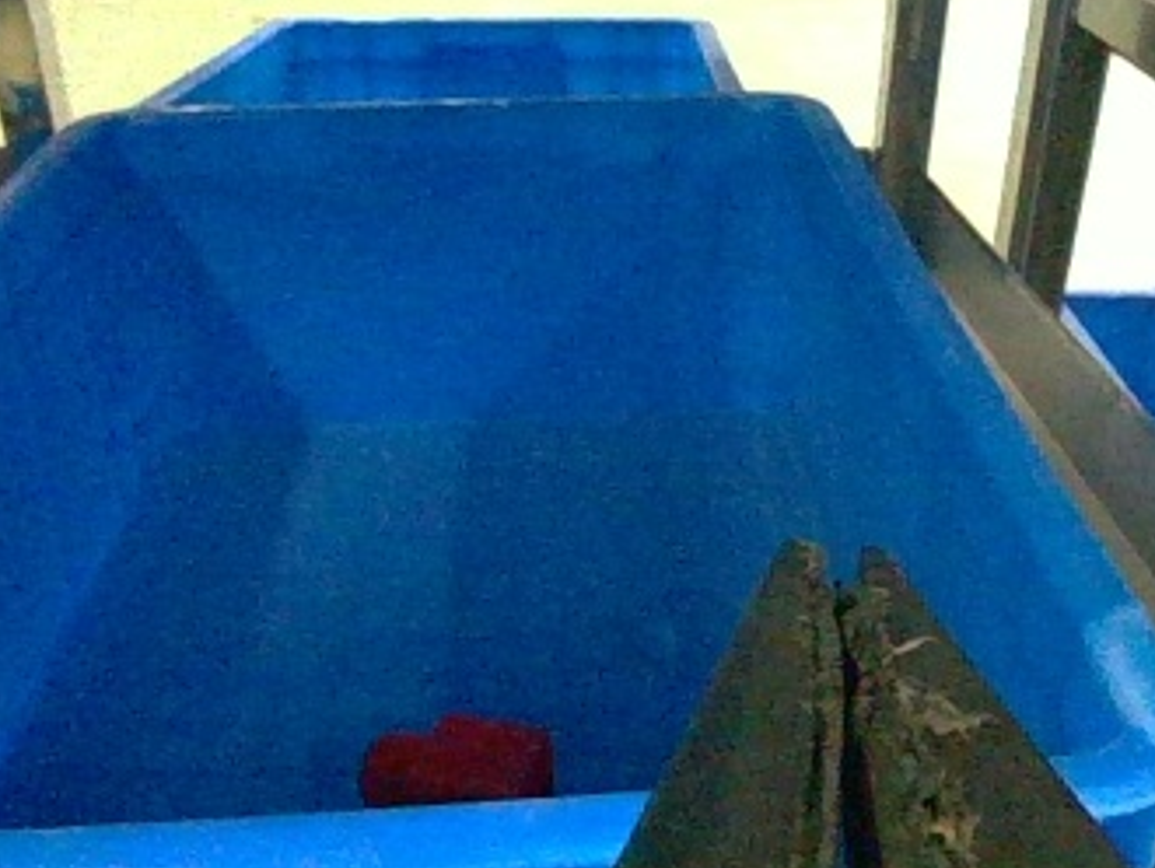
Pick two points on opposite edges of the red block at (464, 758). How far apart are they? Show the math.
Actual size ≈ 5.9 cm
Edge pixels: (367, 764), (552, 753)
Size in pixels = √((552 − 367)² + (764 − 753)²) = 185 px
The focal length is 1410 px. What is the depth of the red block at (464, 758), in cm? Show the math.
Distance = focal length × actual size ÷ size in pixels = 1410 × 5.9 ÷ 185 = 45.0 cm
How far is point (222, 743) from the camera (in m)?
0.500
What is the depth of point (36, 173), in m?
0.541
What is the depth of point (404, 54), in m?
1.071
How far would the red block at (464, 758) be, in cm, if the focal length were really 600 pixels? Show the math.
Distance = focal length × actual size ÷ size in pixels = 600 × 5.9 ÷ 185 = 19.1 cm
